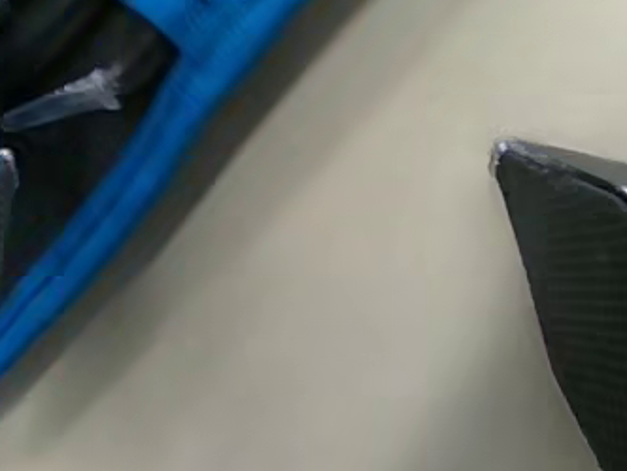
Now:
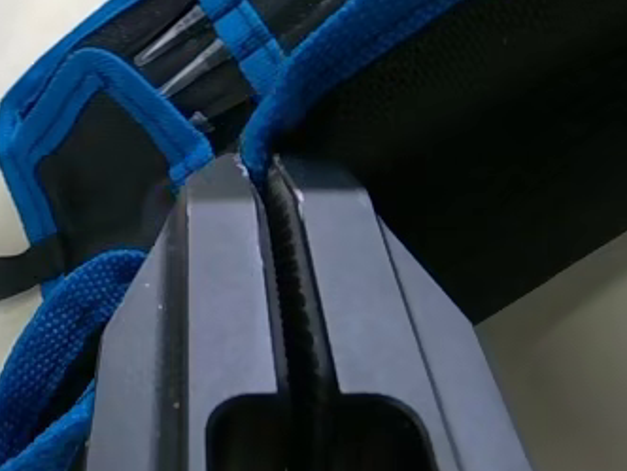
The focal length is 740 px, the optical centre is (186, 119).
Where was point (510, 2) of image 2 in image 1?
moved
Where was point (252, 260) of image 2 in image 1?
moved
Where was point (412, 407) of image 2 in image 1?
on the gripper
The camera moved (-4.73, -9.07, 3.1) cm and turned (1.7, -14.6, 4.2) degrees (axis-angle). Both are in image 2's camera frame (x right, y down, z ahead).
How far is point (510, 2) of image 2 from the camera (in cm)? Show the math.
In image 1: it moved, so can't triangulate
Depth by eye ≈ 8.9 cm
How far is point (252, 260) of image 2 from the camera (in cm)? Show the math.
In image 1: it moved, so can't triangulate
Depth by eye ≈ 6.9 cm
